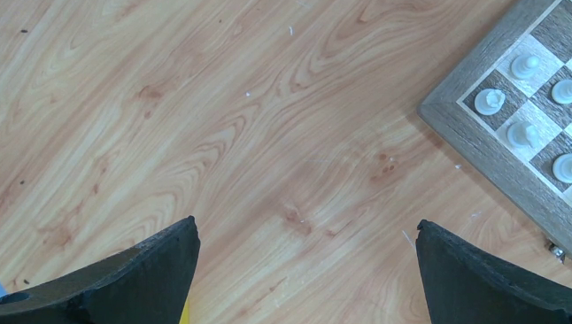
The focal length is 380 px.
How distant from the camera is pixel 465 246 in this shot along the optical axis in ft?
0.36

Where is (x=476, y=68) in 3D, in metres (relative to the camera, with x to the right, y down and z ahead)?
(0.132, -0.065, 0.259)

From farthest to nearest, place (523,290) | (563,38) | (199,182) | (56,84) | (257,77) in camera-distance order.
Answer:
1. (56,84)
2. (199,182)
3. (257,77)
4. (563,38)
5. (523,290)

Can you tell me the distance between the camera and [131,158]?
37.9cm

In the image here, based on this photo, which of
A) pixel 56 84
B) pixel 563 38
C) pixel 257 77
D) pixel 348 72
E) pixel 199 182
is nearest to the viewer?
pixel 563 38

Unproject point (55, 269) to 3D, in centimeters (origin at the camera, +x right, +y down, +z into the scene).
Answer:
(-24.6, 11.5, 41.6)

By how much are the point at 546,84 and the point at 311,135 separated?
0.17 metres

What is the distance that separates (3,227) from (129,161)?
0.605ft

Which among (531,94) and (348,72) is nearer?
(531,94)

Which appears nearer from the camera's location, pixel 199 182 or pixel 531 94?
pixel 531 94

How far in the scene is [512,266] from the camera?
95 mm

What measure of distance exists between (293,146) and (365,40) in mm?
104

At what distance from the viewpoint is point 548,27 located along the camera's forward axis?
0.802 feet

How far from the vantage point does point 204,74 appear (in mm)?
351

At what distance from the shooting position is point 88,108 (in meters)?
0.39

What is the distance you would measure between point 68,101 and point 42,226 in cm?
13.7

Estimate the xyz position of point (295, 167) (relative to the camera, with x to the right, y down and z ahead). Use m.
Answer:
(0.008, 0.005, 0.330)

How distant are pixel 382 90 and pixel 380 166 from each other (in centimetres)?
6.1

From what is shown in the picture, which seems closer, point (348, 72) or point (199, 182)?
point (348, 72)

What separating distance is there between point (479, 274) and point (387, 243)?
0.22 meters

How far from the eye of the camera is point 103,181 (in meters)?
0.39

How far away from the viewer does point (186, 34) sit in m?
0.35

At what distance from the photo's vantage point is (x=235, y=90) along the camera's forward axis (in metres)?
0.34
